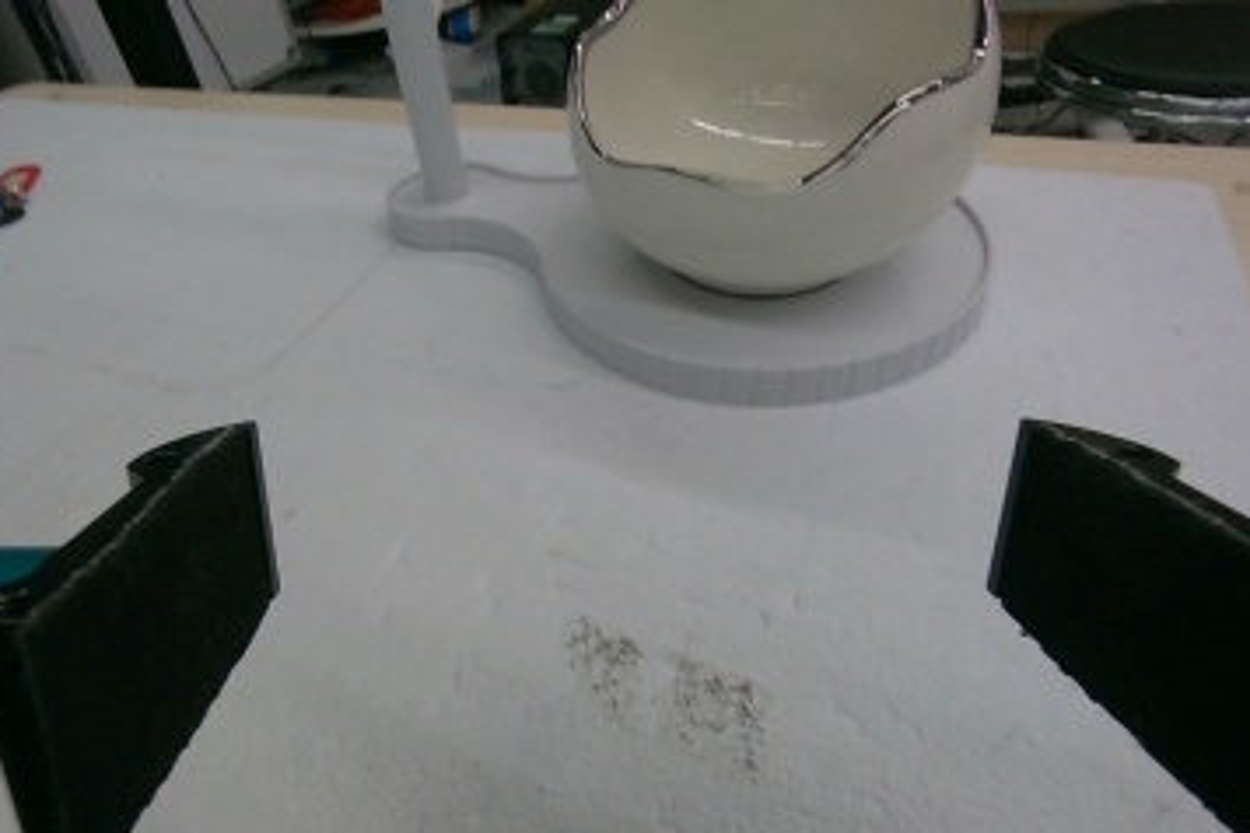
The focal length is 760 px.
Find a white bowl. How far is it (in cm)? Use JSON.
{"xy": [782, 117], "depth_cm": 29.1}
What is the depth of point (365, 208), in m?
0.382
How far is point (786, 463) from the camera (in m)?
0.228
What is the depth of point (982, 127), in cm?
22.2
